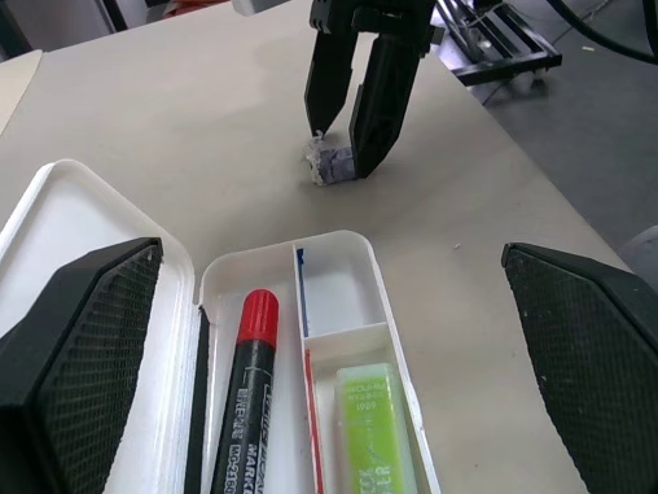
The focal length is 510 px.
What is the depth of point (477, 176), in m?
0.288
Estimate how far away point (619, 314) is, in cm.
6.8
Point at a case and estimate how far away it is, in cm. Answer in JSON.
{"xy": [95, 213], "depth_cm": 20.7}
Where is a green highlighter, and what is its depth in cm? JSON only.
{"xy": [380, 476], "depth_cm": 16.3}
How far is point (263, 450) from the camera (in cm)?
18.4
